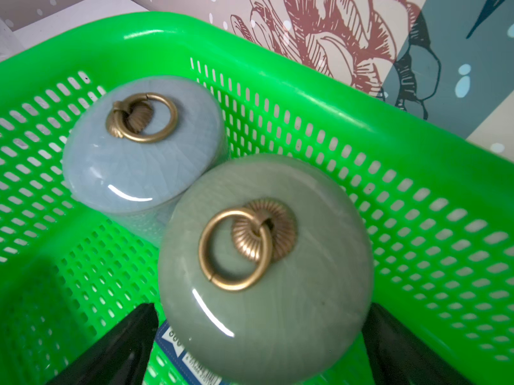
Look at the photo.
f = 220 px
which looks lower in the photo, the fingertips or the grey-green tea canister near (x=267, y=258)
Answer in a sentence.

The fingertips are lower in the photo.

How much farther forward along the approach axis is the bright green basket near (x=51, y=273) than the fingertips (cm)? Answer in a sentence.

The approach-axis offset between the TCP and the bright green basket near (x=51, y=273) is 5.4 centimeters.

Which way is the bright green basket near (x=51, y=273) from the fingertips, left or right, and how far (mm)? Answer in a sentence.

To be in line with the bright green basket near (x=51, y=273), the fingertips should slide 154 millimeters to the left.

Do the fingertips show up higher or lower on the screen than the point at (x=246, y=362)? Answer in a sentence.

In the camera image, the fingertips appear higher than the point at (x=246, y=362).

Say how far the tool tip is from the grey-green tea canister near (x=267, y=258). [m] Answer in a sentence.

From the end effector fingertips to the grey-green tea canister near (x=267, y=258) it is 0.047 meters.

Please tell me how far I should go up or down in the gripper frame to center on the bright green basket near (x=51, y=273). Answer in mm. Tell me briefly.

It's 35 millimeters down in the gripper's frame.

